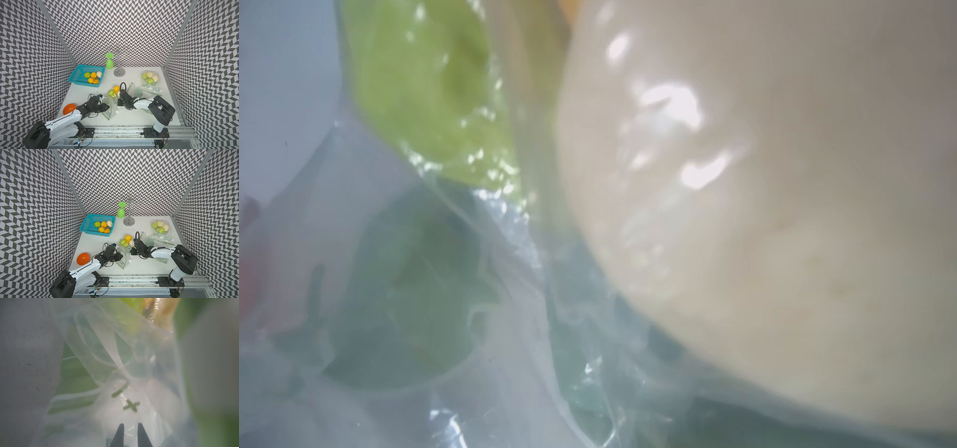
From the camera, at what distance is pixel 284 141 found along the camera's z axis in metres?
0.312

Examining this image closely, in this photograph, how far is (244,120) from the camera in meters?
0.374

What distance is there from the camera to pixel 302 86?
296 mm

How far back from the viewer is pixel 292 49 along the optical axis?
31.1 centimetres
